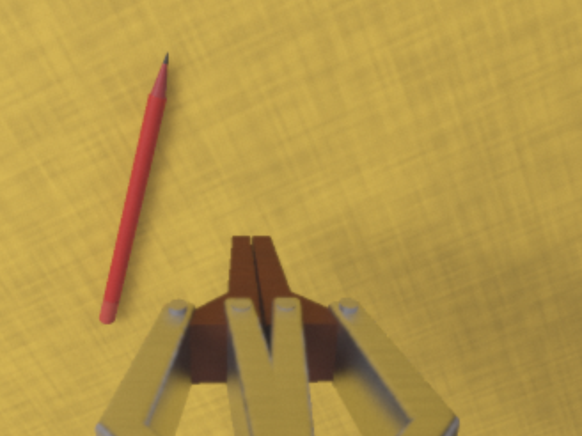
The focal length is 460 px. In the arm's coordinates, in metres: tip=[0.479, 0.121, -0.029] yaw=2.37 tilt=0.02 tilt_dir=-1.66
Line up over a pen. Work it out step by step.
Pen: pixel (135, 195)
Going straight down, the gripper lands at: (245, 202)
Error right in the image ≈ -0.047 m
Error up in the image ≈ 0.007 m
Image right, in the arm's axes = (cos(yaw), sin(yaw)) = (cos(2.37), sin(2.37)) = (-0.717, 0.697)
Image up, in the arm's axes = (-sin(yaw), cos(yaw)) = (-0.697, -0.717)
Move = error right × image right + error up × image up = -0.047 × (-0.717, 0.697) + 0.007 × (-0.697, -0.717) = (0.029, -0.038) m
New position = tip + move = (0.479, 0.121) + (0.029, -0.038) = (0.508, 0.083) m
Distance to move = √(0.029² + (-0.038)²) = 0.048 m
Already lined up (within 0.02 m)? 0.048 ≥ 0.02, so no
